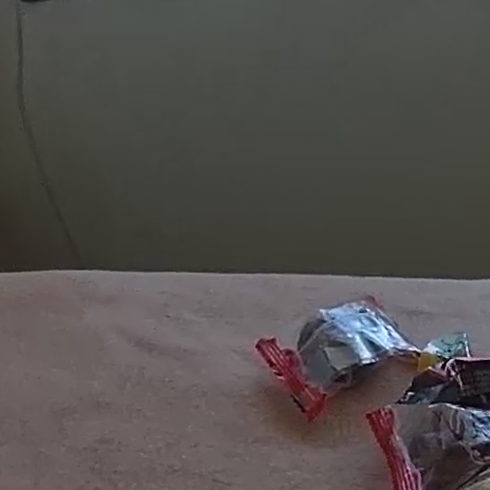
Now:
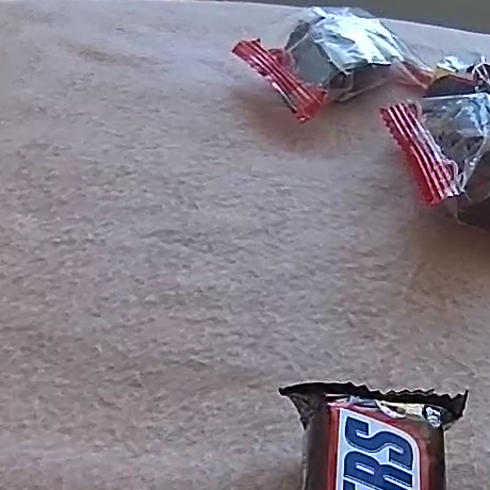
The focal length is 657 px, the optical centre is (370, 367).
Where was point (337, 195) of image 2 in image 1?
[335, 485]
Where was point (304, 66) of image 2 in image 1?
[310, 367]
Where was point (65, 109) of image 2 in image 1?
[126, 404]
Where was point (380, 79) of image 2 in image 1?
[378, 364]
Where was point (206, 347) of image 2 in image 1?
out of view
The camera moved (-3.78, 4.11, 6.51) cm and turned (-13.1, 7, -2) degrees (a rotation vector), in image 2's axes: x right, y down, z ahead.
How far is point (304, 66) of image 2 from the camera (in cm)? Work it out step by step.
Match in image 1: (310, 367)
Lens distortion: too large to triangulate
Depth ≈ 22.0 cm
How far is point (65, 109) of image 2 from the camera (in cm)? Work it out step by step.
Match in image 1: (126, 404)
Lens distortion: too large to triangulate
Depth ≈ 20.5 cm
